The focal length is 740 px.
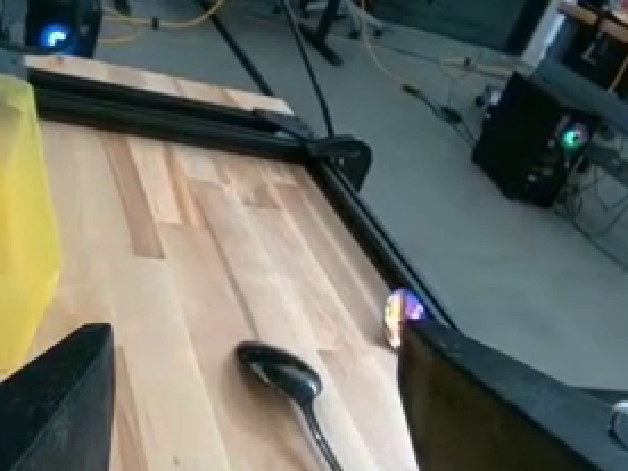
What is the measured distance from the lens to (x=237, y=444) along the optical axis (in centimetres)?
39.3

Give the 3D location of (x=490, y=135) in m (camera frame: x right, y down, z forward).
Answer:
(0.863, -0.502, 3.890)

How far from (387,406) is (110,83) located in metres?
0.441

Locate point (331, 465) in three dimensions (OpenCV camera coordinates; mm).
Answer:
(8, 122, 399)

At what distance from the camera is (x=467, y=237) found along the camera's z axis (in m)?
3.167

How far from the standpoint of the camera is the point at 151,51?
3.516 meters

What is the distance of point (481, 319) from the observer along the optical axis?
2604mm

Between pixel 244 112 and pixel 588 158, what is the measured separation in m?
3.213

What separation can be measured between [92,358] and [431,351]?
0.158 ft

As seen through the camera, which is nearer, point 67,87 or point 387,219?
point 67,87

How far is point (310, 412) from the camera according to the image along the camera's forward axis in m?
0.418

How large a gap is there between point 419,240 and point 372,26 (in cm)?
284.3

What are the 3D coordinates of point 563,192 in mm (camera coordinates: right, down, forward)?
(1185, -209, 3806)

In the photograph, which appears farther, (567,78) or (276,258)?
(567,78)

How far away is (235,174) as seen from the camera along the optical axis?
0.692 m

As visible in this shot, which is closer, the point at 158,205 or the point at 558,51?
the point at 158,205

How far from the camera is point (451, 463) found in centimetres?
10.3

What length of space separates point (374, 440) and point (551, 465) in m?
0.373

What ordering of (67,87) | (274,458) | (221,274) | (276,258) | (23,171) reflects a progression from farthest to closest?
(67,87)
(276,258)
(221,274)
(23,171)
(274,458)

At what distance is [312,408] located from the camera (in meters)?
0.445

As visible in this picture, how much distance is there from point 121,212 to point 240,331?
0.481 feet

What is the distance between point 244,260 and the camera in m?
0.563

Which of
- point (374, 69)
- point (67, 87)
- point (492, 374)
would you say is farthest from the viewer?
point (374, 69)
